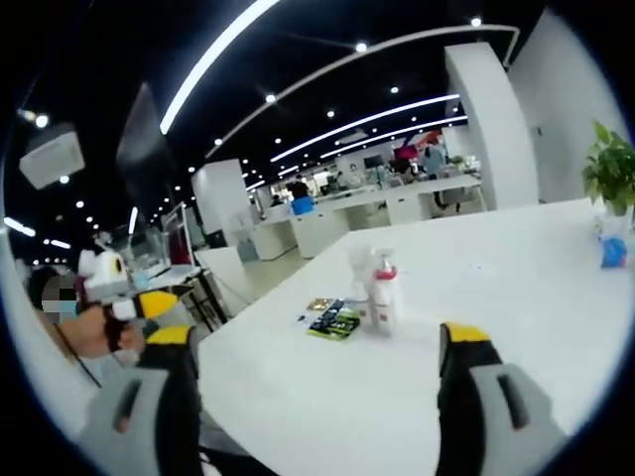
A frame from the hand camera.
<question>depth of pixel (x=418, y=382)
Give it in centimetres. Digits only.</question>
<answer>24</answer>
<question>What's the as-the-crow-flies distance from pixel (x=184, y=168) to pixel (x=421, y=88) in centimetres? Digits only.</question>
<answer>572</answer>
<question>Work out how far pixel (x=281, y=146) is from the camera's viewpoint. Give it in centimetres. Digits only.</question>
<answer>534</answer>
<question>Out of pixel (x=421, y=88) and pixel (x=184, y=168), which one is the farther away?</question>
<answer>pixel (x=184, y=168)</answer>
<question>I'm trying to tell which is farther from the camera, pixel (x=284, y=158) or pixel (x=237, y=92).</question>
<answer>pixel (x=284, y=158)</answer>
